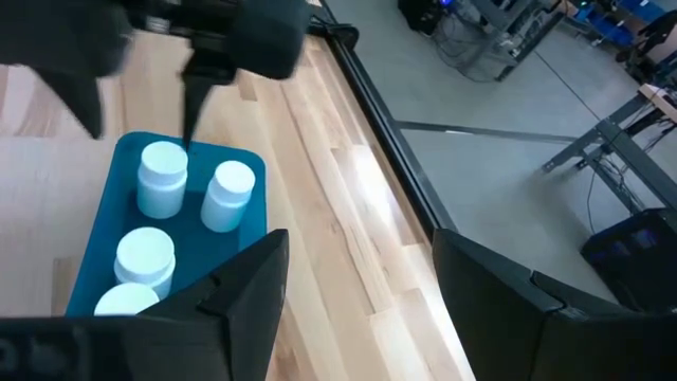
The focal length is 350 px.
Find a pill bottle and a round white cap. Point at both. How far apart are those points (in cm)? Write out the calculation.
Pill bottle: pixel (144, 265), depth ≈ 23.3 cm
Round white cap: pixel (128, 297), depth ≈ 21.7 cm
Gap in the image plane ≈ 1.8 cm
Depth gap = 23.3 − 21.7 = 1.6 cm
Straight-line distance = √(gap in the image plane² + depth gap²) = √(1.8² + 1.6²) = 2.4 cm
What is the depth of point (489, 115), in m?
2.947
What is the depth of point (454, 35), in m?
3.489
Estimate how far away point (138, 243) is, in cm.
23.9
